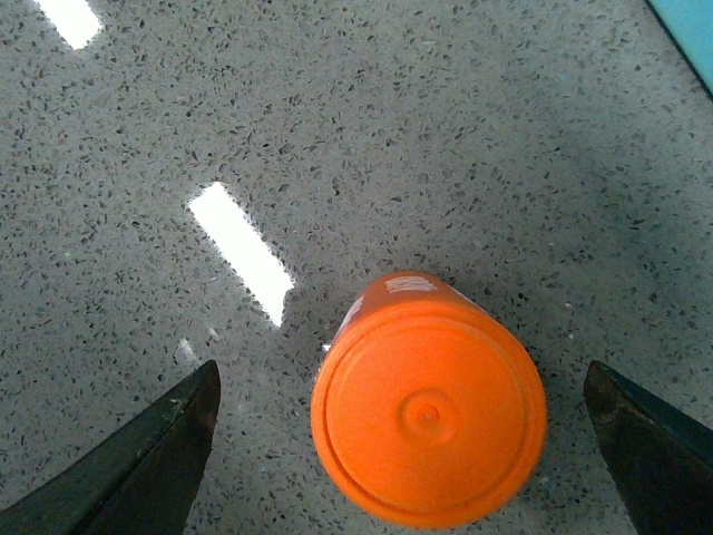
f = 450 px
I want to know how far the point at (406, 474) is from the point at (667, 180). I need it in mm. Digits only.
141

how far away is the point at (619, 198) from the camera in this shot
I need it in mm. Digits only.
156

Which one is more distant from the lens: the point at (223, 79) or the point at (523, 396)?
point at (223, 79)

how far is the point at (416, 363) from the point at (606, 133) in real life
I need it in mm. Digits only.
124

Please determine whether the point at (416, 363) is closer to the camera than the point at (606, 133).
Yep

